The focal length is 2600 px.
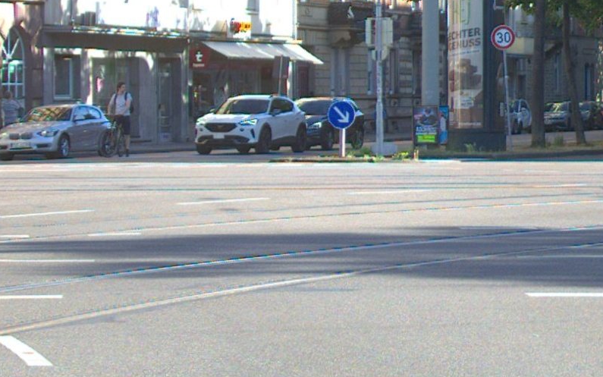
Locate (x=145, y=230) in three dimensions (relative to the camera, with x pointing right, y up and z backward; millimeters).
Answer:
(-1420, -374, -23780)

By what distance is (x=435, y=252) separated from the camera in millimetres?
20587

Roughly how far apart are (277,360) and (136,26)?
6649 cm

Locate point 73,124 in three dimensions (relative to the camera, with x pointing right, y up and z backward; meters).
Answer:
(-5.74, 1.61, -65.99)

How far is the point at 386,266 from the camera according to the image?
1905 centimetres

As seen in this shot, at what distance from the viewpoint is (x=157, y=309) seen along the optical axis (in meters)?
15.7

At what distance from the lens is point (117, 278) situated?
18.2 m

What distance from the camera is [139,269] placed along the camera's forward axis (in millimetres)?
18920

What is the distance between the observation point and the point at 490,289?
17.3 metres

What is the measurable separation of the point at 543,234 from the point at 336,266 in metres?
4.35

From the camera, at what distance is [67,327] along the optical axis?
14.8m

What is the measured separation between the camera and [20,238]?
2283cm

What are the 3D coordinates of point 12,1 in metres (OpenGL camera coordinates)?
(-8.18, 5.25, -73.94)

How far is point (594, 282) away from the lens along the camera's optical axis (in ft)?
59.0

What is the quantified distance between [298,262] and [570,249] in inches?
103
